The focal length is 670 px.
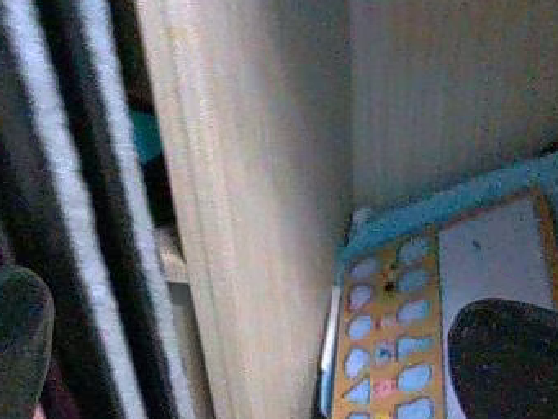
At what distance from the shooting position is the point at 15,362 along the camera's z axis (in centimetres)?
8.0

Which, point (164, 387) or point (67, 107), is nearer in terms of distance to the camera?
point (67, 107)

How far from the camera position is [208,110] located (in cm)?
34.9

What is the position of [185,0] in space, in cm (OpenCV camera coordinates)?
(-4.5, -9.8, 32.2)

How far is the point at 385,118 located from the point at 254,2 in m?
0.291

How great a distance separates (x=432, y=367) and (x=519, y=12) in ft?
0.982

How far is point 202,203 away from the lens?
0.364m

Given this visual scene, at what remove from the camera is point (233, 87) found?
0.375 m

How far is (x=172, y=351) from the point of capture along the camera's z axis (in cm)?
28.7

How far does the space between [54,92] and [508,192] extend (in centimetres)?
48.5

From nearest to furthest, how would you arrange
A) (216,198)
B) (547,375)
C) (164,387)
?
1. (547,375)
2. (164,387)
3. (216,198)

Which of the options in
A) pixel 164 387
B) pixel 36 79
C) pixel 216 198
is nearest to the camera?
pixel 36 79

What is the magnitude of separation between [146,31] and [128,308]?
13.7 centimetres

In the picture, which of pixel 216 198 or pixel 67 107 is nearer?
pixel 67 107

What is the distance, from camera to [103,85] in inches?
8.53

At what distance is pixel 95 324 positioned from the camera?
24.7cm

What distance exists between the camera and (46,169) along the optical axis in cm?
21.2

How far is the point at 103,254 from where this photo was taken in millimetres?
243

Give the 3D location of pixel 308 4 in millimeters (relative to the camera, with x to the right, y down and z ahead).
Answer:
(19, -142, 484)

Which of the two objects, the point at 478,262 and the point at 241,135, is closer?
the point at 241,135

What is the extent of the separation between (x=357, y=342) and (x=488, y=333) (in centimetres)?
50.7

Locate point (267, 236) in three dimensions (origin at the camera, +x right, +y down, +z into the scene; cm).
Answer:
(-0.9, 1.9, 44.2)

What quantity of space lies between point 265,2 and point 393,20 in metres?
0.235
